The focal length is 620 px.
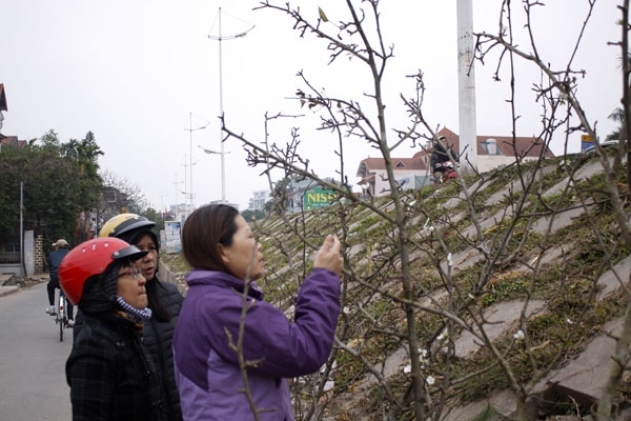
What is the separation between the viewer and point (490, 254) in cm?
248

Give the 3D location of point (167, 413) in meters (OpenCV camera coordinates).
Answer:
(-0.67, 0.92, 2.82)

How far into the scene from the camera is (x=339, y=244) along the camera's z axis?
1974 millimetres

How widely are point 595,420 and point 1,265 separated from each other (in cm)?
3665

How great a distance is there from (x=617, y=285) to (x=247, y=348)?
2.45 m

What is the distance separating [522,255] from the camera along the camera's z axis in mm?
4383

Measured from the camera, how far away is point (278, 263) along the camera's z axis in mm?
10789

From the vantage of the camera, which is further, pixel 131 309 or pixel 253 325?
pixel 131 309

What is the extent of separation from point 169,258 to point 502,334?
26.2m

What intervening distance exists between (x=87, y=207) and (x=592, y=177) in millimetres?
38747

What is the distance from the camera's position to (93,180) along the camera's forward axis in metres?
44.8

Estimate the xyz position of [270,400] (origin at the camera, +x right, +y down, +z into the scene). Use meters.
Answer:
(-0.14, 0.58, 1.90)

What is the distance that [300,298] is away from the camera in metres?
1.89

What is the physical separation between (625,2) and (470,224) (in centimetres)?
428

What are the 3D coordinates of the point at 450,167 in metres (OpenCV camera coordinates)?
(0.76, -0.24, 3.49)

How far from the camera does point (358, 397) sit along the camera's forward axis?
13.3 ft

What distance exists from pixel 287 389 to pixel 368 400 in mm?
1958

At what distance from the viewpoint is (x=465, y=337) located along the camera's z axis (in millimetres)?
3854

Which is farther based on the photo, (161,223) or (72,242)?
(161,223)

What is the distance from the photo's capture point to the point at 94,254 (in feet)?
8.86

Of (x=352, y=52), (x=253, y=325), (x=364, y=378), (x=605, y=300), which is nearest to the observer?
(x=253, y=325)

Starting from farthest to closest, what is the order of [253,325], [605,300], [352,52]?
1. [605,300]
2. [352,52]
3. [253,325]
